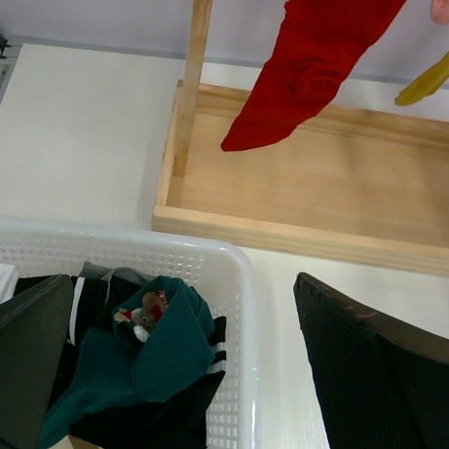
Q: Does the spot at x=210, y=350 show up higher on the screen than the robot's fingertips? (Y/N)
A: N.
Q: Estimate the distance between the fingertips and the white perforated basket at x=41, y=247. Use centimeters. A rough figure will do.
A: The white perforated basket at x=41, y=247 is 30 centimeters away.
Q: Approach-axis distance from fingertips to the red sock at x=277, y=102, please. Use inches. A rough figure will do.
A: Still 8 inches.
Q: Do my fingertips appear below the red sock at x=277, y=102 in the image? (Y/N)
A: Y.
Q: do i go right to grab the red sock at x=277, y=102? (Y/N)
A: Y.
